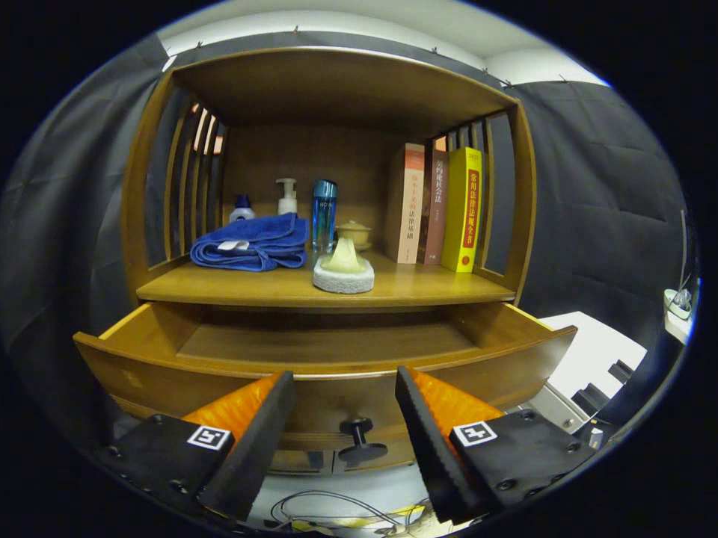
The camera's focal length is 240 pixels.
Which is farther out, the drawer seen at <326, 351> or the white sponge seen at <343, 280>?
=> drawer
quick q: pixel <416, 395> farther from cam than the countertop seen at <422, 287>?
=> No
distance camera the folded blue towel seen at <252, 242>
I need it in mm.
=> 358
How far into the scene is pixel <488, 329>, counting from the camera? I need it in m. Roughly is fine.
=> 0.36
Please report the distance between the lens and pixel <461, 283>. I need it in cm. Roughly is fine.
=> 36
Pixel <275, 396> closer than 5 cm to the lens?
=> No
